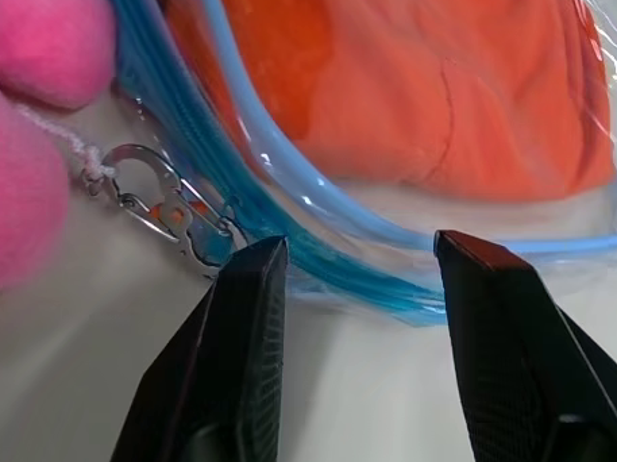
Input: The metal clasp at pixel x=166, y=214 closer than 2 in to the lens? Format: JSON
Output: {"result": false}
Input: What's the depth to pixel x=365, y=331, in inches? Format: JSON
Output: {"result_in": 5.3}
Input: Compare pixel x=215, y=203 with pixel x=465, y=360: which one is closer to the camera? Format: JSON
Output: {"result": "pixel x=465, y=360"}
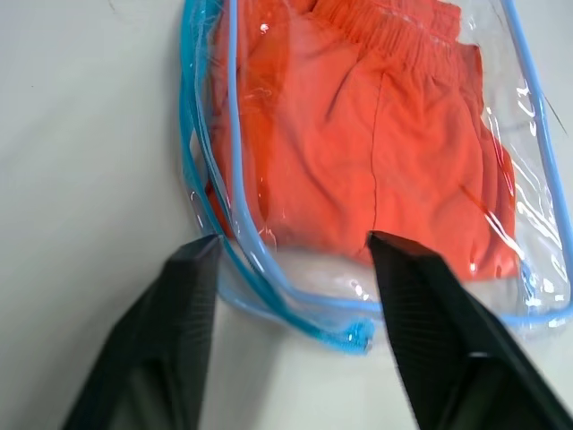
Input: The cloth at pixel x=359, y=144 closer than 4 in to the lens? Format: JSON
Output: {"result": false}
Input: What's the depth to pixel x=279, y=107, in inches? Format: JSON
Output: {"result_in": 5.4}
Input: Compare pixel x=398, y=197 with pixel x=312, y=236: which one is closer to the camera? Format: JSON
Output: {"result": "pixel x=312, y=236"}
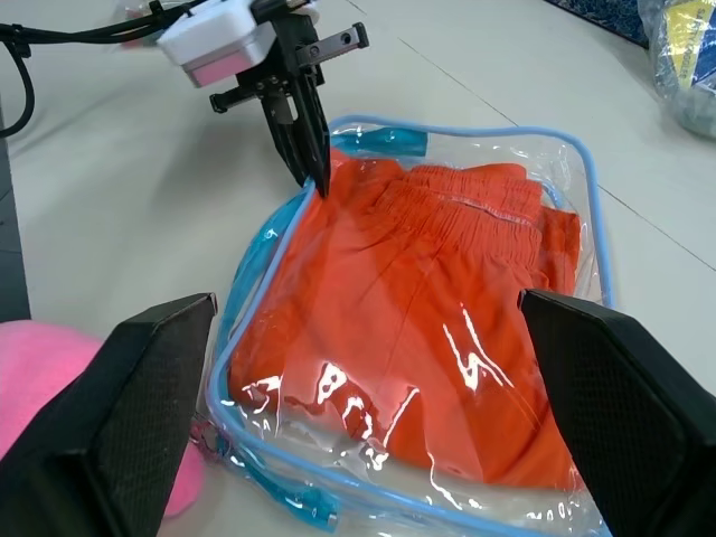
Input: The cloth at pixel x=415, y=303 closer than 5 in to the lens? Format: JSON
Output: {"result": false}
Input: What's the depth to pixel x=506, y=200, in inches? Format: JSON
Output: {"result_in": 11.3}
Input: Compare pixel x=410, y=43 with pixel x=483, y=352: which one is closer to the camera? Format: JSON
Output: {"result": "pixel x=483, y=352"}
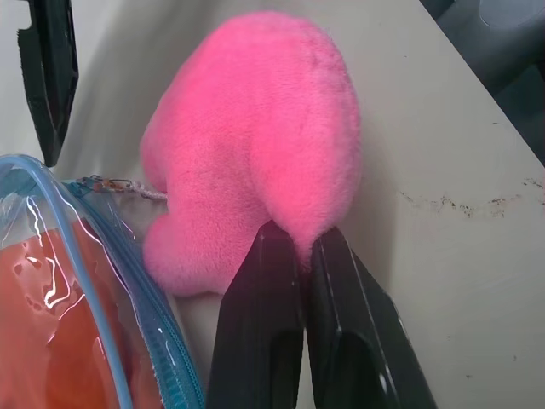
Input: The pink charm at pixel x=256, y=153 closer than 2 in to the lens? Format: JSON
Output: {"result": false}
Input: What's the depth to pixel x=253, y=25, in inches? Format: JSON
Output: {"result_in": 3.9}
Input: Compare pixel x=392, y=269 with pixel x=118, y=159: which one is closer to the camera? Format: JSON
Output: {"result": "pixel x=392, y=269"}
